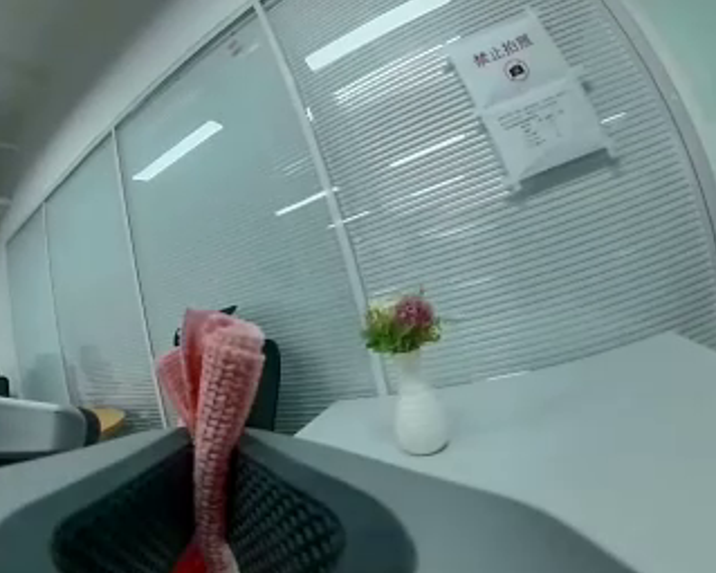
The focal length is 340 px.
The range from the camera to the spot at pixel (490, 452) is 63 centimeters.
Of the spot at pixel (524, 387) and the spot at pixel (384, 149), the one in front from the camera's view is the spot at pixel (524, 387).
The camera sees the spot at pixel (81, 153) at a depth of 166 centimeters.
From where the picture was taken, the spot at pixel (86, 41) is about 168 centimeters away.
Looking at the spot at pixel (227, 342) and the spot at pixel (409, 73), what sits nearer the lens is the spot at pixel (227, 342).
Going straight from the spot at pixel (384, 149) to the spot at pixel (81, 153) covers 202 centimeters.
